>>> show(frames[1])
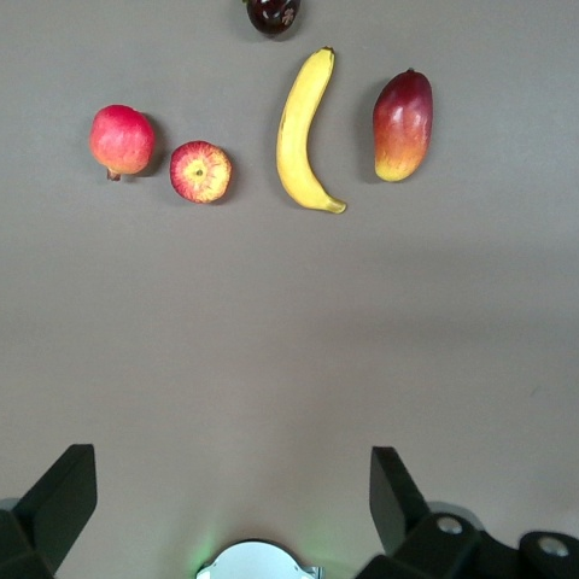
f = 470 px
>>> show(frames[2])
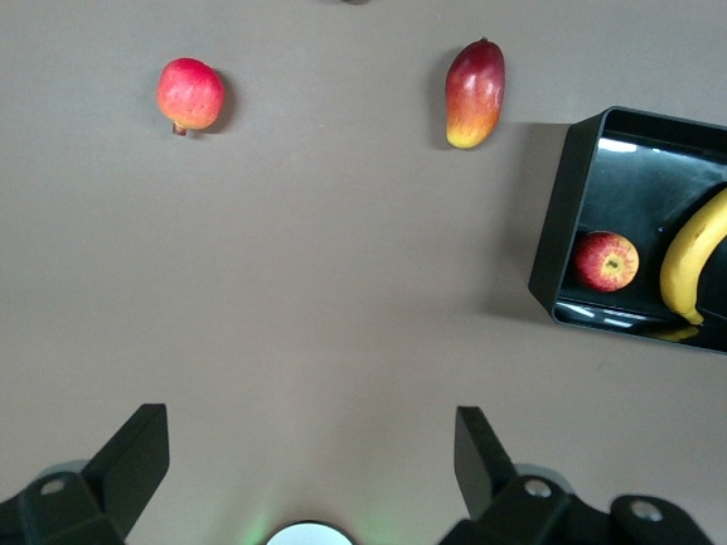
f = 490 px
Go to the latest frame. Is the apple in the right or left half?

right

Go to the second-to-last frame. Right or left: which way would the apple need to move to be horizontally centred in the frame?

right

